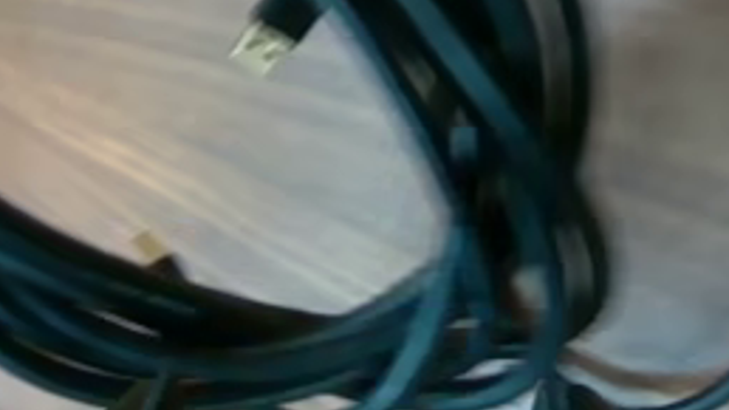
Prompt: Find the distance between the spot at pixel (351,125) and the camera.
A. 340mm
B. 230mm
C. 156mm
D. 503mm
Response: A

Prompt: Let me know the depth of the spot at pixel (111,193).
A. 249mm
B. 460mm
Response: B

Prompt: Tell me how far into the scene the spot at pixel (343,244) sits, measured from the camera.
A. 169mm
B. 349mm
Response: B

